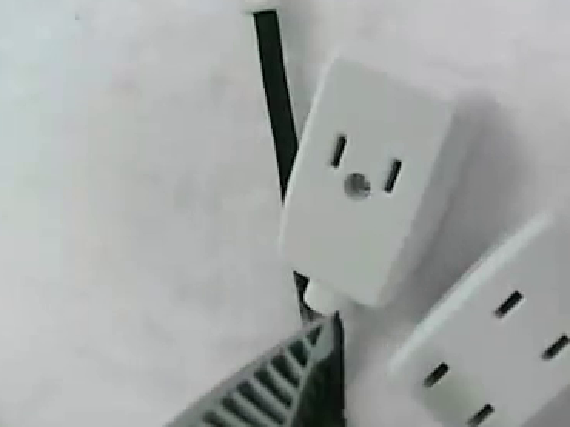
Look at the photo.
Question: I need the width of the white two-slot outlet socket at (381, 150). Tell me briefly.
Answer: Somewhere near 3.1 cm.

Question: depth of the white two-slot outlet socket at (381, 150)
Tell me briefly.
Answer: About 13.0 cm.

